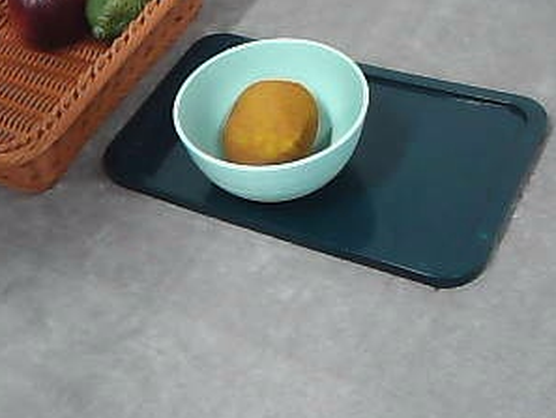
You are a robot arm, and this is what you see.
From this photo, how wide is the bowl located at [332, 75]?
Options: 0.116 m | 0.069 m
0.116 m

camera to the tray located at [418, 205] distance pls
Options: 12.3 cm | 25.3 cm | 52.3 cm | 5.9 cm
52.3 cm

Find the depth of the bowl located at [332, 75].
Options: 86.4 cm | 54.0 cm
54.0 cm

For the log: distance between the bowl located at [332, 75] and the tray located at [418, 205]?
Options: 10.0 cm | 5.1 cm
10.0 cm

